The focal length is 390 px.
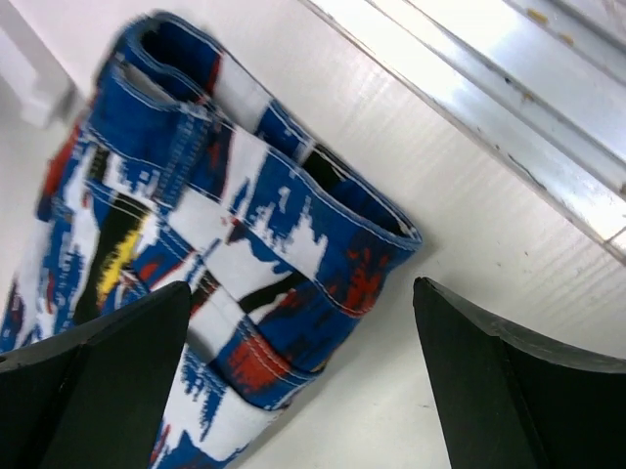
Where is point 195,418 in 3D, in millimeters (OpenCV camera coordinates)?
(-69, 105, 221)

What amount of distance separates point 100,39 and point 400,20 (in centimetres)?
18.5

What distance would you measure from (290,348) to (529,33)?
0.166 m

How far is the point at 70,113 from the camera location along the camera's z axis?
265 millimetres

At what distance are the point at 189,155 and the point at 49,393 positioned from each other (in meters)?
0.130

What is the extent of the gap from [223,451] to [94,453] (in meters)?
0.157

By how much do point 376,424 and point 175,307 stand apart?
0.153 metres

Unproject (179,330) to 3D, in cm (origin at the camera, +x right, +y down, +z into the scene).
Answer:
(-4.8, 3.3, 13.7)

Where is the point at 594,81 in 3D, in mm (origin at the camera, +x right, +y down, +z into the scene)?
(107, -60, 146)

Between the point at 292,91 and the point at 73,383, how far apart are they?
0.510 ft

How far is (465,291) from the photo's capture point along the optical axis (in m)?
0.181

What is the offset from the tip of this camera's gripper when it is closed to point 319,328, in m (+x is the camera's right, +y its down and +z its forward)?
(0.007, 0.023, 0.029)

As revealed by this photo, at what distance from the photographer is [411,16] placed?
16.0 centimetres

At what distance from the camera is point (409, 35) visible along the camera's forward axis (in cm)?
16.3

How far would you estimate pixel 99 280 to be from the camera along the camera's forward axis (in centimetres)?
24.1

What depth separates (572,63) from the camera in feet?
0.481

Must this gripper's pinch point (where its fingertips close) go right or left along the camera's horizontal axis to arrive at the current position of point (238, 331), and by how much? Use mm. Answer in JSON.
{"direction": "left", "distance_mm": 33}

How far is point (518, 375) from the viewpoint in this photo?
72 millimetres

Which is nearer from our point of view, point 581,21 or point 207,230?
point 581,21

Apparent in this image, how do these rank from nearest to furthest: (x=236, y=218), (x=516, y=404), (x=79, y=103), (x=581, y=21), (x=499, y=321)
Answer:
(x=516, y=404), (x=499, y=321), (x=581, y=21), (x=236, y=218), (x=79, y=103)

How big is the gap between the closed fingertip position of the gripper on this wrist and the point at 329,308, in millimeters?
30

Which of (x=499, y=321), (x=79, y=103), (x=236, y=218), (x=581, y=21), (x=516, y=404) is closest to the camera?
(x=516, y=404)

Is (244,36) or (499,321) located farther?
(244,36)

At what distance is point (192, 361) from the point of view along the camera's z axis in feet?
0.692

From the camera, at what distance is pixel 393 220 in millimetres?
174

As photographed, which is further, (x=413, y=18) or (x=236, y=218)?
(x=236, y=218)

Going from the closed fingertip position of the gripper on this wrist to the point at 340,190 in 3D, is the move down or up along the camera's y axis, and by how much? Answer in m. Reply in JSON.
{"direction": "up", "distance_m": 0.041}
